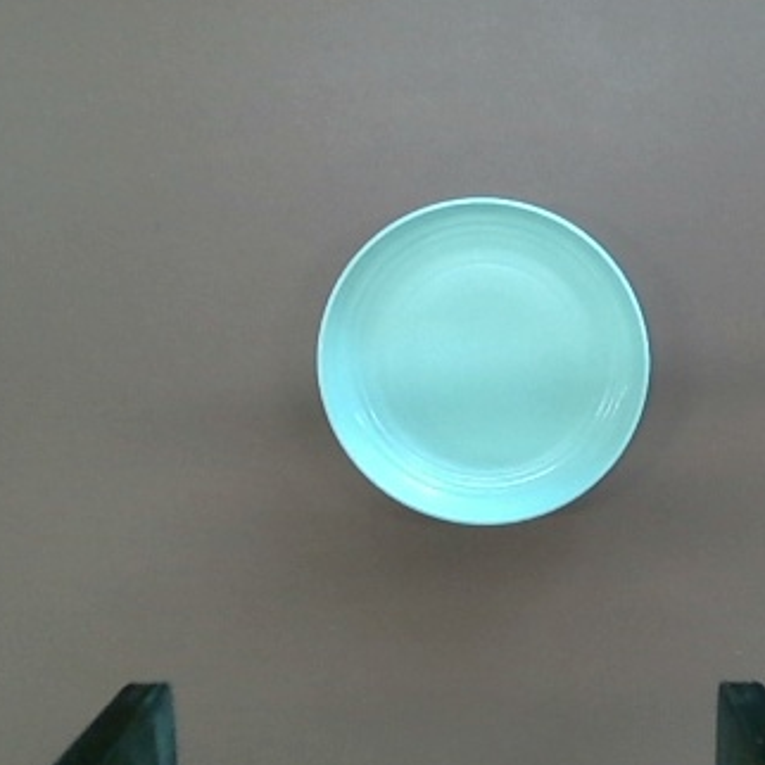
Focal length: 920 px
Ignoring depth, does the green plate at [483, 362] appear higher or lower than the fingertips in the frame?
higher

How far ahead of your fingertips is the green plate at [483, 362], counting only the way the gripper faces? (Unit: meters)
0.409

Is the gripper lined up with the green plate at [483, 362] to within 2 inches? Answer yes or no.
yes

